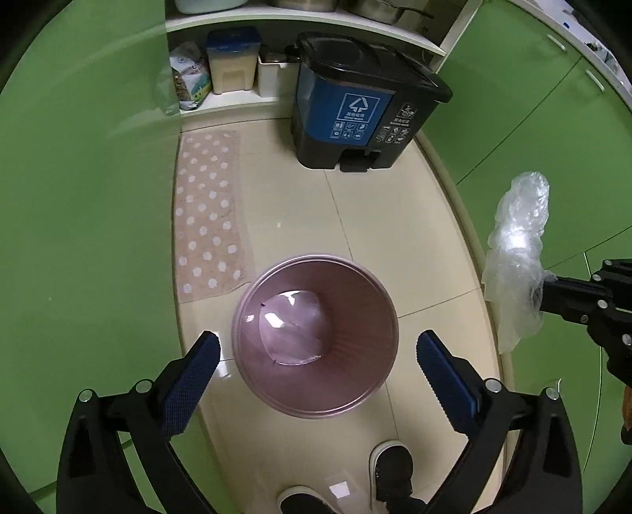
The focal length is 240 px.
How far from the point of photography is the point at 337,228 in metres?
0.68

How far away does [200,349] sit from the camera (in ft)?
0.30

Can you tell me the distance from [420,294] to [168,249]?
68.4 centimetres

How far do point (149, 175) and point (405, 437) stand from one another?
897mm

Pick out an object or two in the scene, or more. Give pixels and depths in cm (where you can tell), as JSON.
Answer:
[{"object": "round pink waste bin", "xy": [316, 344], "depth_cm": 46.6}, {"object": "dotted pink mat", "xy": [209, 210], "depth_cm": 62.0}, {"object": "green cabinets", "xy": [79, 198]}, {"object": "clear plastic cup", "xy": [294, 326]}]

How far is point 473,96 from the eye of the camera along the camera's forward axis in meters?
0.54

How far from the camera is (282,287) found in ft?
1.45

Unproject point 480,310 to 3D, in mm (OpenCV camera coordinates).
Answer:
(565, 152, 705)

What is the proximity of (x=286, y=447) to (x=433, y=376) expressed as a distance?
1.838 feet

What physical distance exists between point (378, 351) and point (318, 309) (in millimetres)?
181

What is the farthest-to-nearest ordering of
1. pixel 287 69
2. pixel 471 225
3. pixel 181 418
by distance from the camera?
pixel 471 225 > pixel 287 69 > pixel 181 418

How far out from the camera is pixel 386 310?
312 millimetres

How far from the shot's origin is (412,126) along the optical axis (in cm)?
59.6

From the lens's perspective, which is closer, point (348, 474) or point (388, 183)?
point (348, 474)

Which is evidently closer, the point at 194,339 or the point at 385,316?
the point at 385,316

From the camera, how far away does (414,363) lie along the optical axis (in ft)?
1.97

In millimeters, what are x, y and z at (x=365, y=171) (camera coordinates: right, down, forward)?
(158, -326, 771)

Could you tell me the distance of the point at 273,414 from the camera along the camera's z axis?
19.40 inches
